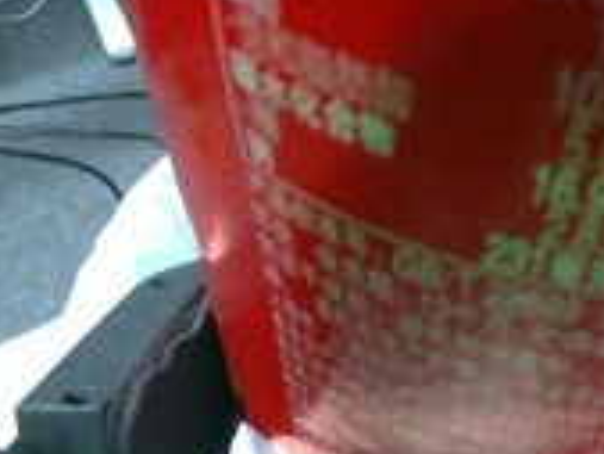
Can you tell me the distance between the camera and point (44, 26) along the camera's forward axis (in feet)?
6.41

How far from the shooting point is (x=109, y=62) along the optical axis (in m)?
1.84

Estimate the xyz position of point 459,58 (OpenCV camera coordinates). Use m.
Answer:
(0.008, -0.008, 0.039)

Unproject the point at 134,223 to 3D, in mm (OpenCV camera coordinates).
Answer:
(-55, -1, 278)

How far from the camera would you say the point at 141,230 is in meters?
0.28

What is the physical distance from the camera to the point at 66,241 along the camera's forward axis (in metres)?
1.50

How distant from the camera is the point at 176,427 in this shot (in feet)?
0.27

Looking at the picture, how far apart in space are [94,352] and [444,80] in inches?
2.08

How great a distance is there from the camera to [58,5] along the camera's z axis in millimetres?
2008

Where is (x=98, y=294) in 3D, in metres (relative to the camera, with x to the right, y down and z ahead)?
(-0.063, 0.022, 0.261)

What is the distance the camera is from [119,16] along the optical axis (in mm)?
1899

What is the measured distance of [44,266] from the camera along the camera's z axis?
1.47 m

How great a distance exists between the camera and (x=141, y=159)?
63.97 inches
